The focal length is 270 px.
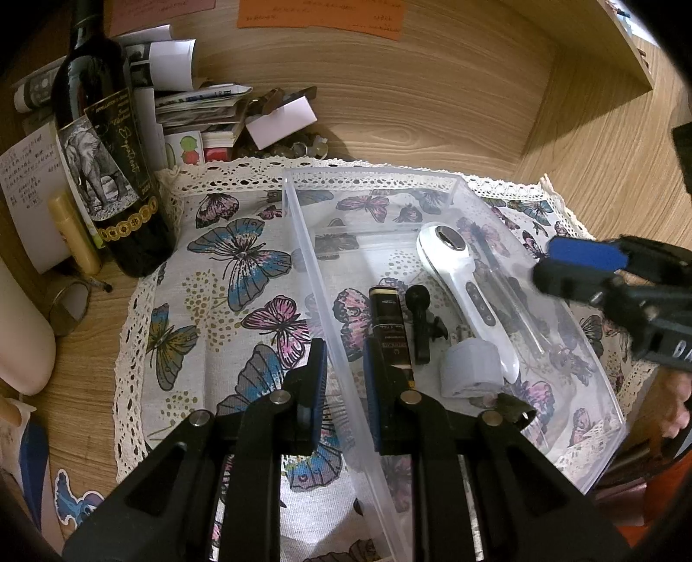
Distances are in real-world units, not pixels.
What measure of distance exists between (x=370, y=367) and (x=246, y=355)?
0.100 meters

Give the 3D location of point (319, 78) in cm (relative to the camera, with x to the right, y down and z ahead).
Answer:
(-3.3, -25.5, 26.5)

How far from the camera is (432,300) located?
206mm

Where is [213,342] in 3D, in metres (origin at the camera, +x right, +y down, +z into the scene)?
(-0.090, 0.043, 0.161)

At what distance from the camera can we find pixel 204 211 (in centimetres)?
23.2

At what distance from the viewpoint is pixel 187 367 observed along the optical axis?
145 mm

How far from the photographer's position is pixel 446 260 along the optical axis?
201 millimetres

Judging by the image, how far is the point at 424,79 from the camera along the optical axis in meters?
0.287

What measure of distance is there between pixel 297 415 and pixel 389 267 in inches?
6.82

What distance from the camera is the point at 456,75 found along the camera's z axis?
0.283 meters

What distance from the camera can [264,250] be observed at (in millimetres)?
218

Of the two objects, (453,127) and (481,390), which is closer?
(481,390)

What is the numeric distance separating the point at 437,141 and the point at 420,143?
32mm

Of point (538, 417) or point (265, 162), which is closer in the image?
point (538, 417)

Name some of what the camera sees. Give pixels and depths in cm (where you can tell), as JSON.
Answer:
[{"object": "black-and-gold tube", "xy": [389, 324], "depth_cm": 17.4}, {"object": "dark wine bottle", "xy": [108, 173]}, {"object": "clear plastic bin", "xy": [303, 242]}, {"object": "white plug adapter", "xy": [472, 368], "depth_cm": 13.6}]

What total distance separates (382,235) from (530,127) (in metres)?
0.427

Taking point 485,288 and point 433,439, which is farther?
point 485,288

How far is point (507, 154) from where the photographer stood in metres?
0.406
